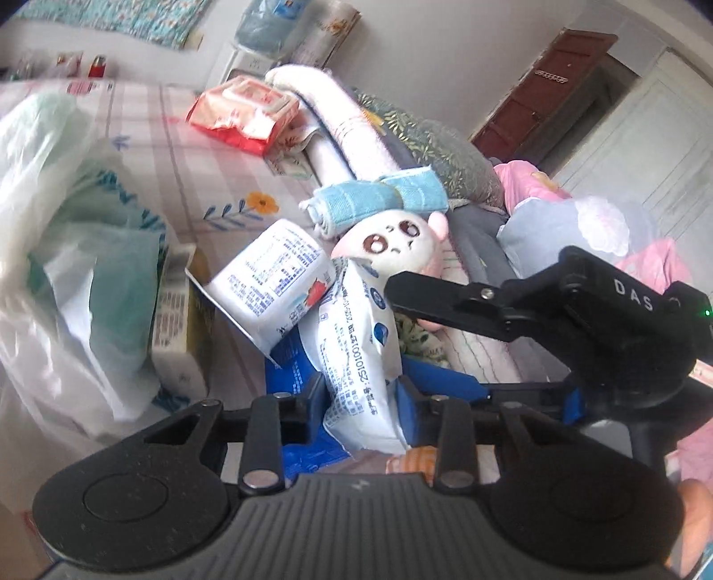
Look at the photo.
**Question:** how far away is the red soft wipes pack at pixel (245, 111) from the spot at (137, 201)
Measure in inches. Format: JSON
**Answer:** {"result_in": 10.2}

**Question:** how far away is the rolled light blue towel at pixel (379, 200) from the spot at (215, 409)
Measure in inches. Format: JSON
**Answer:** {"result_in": 10.3}

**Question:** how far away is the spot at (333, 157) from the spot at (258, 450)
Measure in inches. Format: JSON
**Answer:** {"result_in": 17.0}

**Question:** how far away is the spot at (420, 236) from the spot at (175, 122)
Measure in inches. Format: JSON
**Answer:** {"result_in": 13.2}

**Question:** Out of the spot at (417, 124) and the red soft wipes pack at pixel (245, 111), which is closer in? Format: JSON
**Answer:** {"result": "red soft wipes pack at pixel (245, 111)"}

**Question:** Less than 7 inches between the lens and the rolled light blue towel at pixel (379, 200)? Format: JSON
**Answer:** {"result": false}

